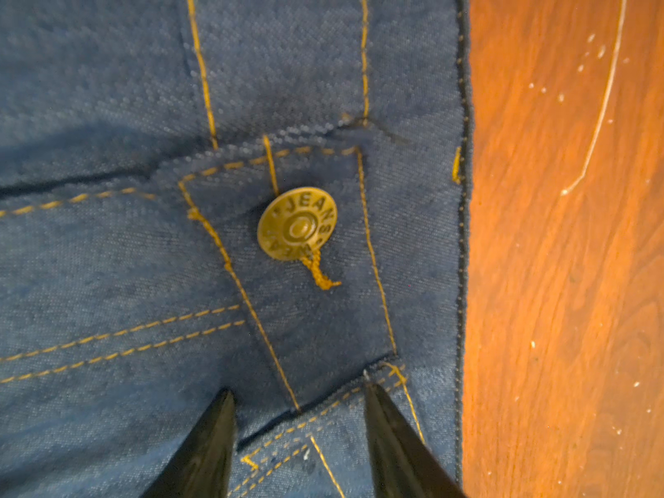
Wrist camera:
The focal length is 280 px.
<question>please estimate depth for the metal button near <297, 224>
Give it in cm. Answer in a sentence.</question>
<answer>The metal button near <297, 224> has a depth from the camera of 7.1 cm.</answer>
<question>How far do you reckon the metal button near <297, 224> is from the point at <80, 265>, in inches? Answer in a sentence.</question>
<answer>The real-world distance between the metal button near <297, 224> and the point at <80, 265> is approximately 2.0 in.</answer>
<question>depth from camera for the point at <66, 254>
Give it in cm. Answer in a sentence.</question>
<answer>The camera is separated from the point at <66, 254> by 5.9 cm.</answer>
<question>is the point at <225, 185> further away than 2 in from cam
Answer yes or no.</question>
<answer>yes</answer>
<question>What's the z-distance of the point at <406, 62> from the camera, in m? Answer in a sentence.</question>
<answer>Seen from the camera, the point at <406, 62> lies at a depth of 0.074 m.</answer>
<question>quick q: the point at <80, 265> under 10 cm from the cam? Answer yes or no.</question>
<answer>yes</answer>
